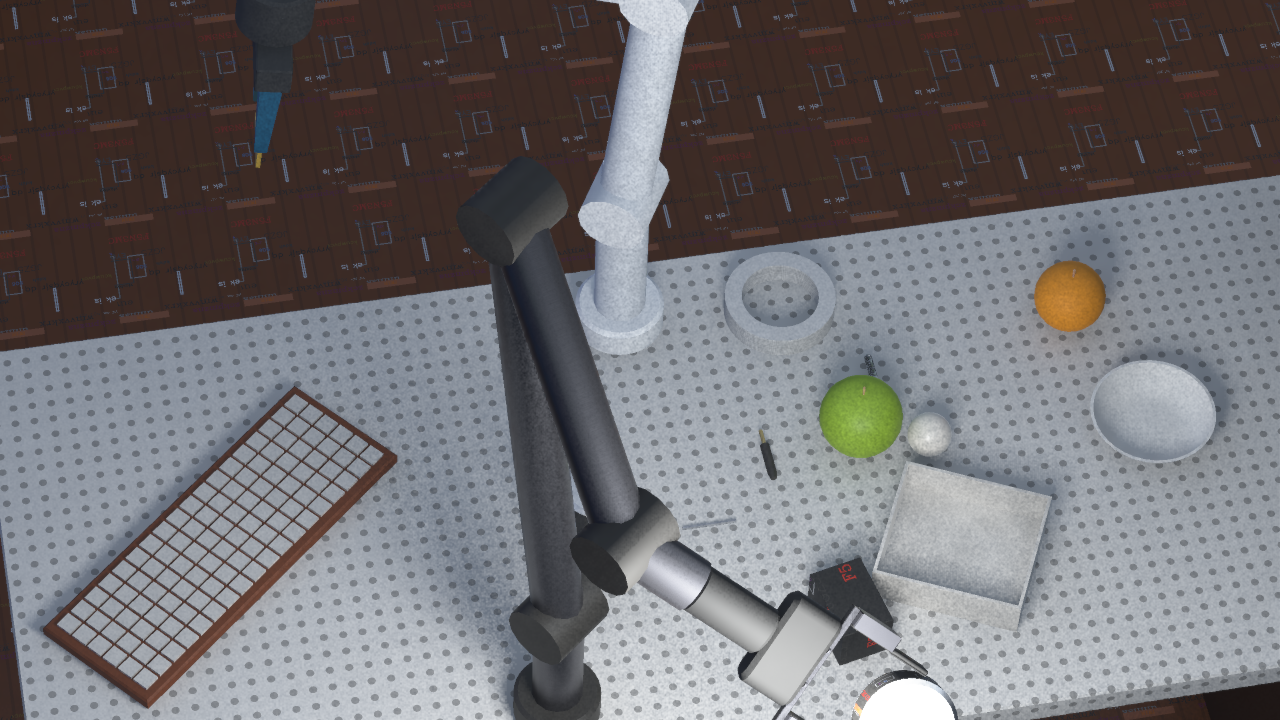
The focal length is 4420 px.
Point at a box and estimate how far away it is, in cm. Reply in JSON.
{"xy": [838, 599], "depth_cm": 410.9}
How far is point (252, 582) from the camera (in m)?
4.146
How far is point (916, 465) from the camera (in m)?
4.214
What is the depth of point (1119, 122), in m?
5.737
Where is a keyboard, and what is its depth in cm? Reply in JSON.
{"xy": [220, 547], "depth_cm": 416.5}
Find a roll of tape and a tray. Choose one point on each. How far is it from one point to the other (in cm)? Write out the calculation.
Roll of tape: at (774, 335), depth ≈ 432.0 cm
Tray: at (961, 546), depth ≈ 420.5 cm
Offset in the image plane ≈ 26.6 cm
Depth offset = 432.0 - 420.5 = 11.5 cm
Distance = √(offset in the image plane² + depth offset²) = √(26.6² + 11.5²) = 29.0 cm
